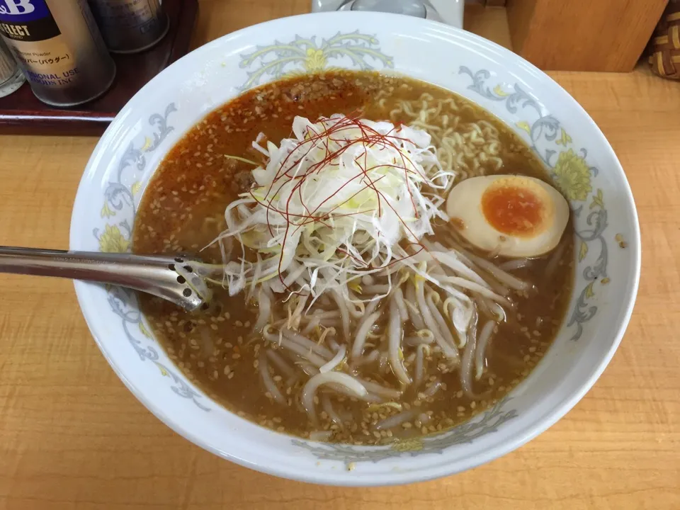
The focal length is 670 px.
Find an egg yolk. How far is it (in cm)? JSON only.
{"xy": [513, 210], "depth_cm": 27.3}
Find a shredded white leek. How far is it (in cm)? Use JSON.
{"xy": [336, 205], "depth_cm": 26.4}
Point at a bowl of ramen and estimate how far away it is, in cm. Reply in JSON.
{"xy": [359, 246], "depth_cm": 26.6}
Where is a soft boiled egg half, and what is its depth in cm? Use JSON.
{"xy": [508, 214], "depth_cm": 27.2}
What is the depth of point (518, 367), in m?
0.245
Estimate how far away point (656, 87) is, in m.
0.332
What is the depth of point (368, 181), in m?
0.269
